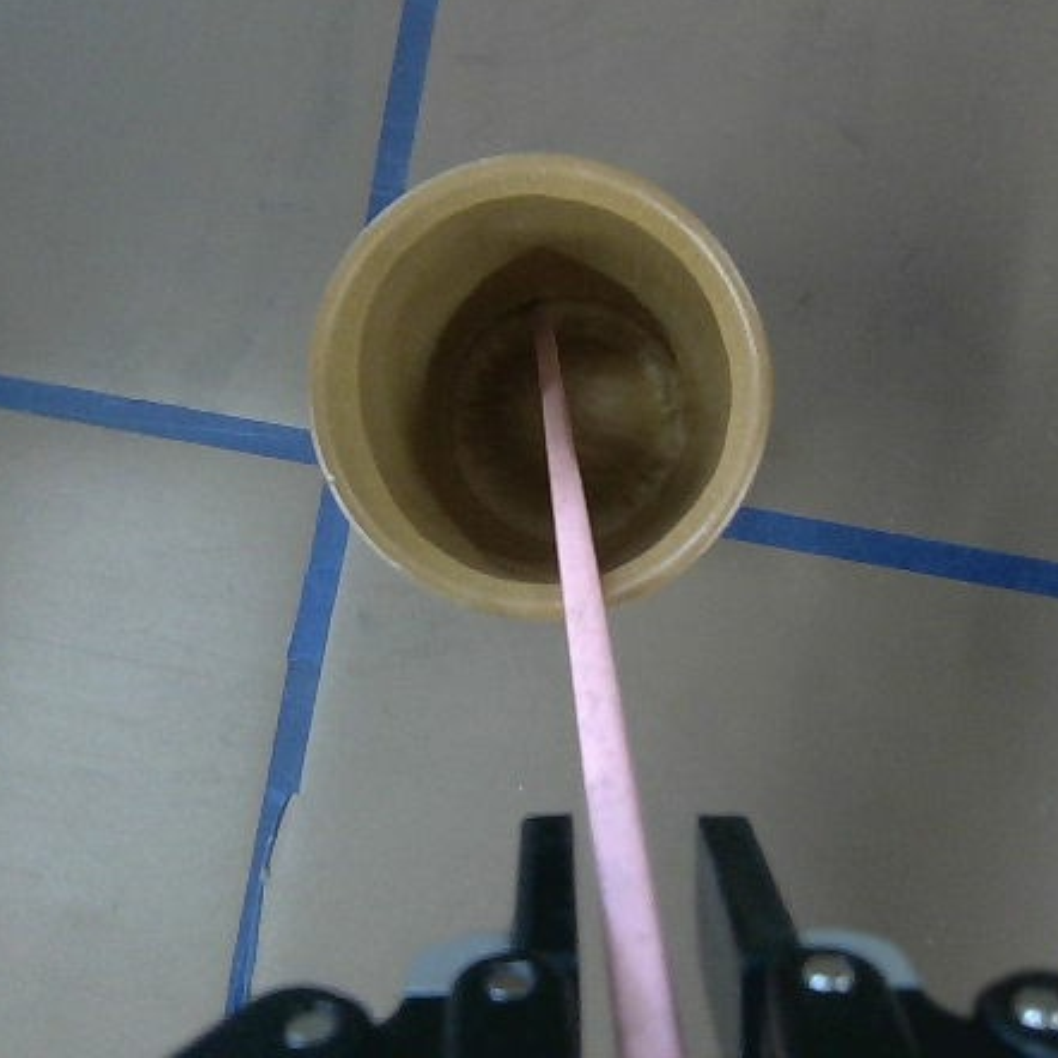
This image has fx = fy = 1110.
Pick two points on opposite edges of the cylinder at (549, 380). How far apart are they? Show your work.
Actual span ≈ 8.1 cm
Opposite edges: (317, 441), (760, 326)
Apparent span = sqrt((760 - 317)^2 + (441 - 326)^2) = 458 px
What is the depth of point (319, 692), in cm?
32.8
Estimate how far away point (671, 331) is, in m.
0.29
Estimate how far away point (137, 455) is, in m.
0.33
